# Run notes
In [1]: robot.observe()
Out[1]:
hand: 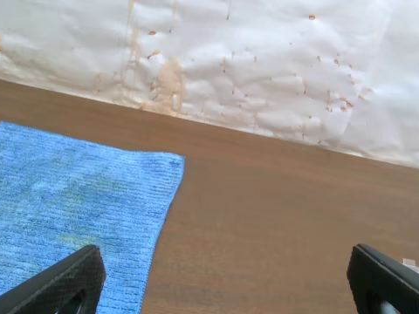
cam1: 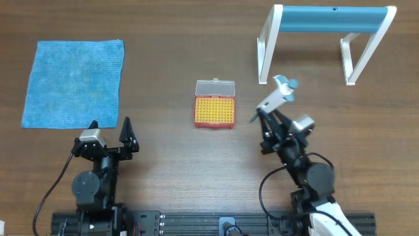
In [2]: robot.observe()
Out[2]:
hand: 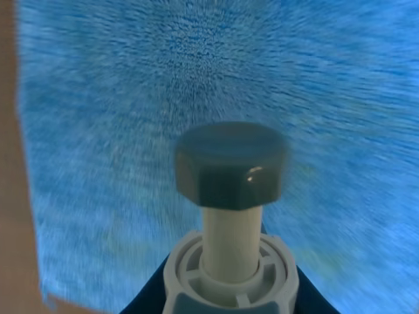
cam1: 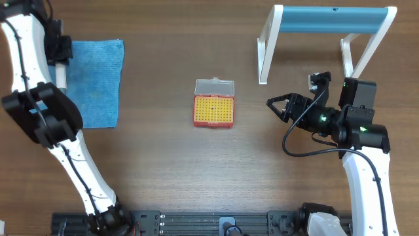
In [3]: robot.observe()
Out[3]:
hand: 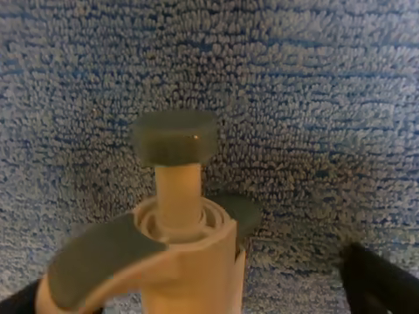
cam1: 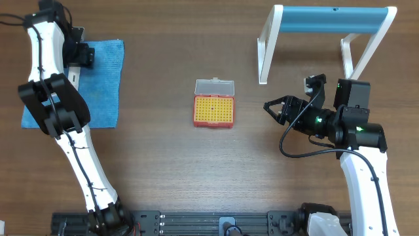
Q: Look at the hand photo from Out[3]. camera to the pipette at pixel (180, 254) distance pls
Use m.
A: 0.065 m
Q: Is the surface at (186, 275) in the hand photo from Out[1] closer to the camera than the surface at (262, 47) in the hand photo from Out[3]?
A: No
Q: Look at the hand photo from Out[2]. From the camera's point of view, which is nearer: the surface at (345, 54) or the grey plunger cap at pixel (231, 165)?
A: The grey plunger cap at pixel (231, 165)
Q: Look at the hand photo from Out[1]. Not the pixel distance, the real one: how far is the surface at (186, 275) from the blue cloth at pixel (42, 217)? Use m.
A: 0.169 m
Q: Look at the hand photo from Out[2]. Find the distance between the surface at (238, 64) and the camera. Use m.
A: 0.156 m
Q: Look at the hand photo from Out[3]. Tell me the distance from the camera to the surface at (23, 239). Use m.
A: 0.114 m
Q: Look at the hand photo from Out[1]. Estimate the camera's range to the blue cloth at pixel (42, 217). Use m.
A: 0.312 m
